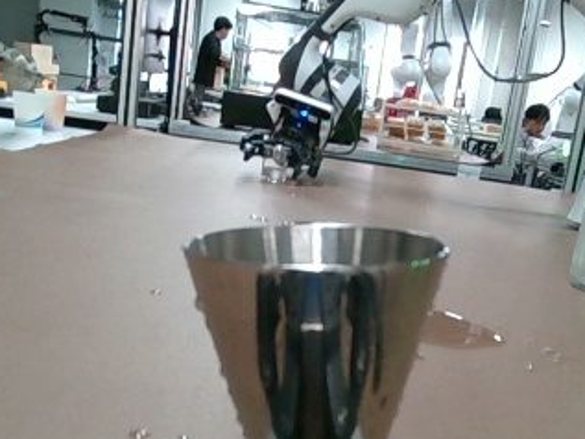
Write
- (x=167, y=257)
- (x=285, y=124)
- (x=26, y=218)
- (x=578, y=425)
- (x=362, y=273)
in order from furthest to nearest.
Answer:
(x=285, y=124) → (x=26, y=218) → (x=167, y=257) → (x=578, y=425) → (x=362, y=273)

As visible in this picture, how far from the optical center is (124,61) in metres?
1.801

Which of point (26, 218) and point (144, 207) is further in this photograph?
point (144, 207)

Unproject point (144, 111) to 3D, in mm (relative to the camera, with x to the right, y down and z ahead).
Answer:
(-484, -355, 2462)

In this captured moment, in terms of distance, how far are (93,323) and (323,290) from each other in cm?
38.8

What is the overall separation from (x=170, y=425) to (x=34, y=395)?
0.230ft

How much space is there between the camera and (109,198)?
900mm

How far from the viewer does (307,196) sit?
3.755 feet

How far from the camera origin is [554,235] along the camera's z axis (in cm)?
109.2

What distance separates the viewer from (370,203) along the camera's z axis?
114.6cm

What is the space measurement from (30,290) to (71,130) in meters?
1.289

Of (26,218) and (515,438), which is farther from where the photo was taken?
(26,218)

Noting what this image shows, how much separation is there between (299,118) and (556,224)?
19.43 inches

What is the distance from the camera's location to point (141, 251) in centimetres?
65.8

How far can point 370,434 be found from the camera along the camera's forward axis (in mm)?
114

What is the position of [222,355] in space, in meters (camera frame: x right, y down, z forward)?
(-0.011, 0.022, 0.115)

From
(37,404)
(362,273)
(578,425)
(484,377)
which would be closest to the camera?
(362,273)

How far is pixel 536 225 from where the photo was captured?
1.156 meters

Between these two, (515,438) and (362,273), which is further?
(515,438)

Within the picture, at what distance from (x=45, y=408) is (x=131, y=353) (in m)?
0.084

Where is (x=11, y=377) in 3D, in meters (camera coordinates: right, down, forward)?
(-0.141, 0.080, 0.370)

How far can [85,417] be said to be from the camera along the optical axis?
33.6cm

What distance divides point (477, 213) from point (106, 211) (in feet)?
2.148
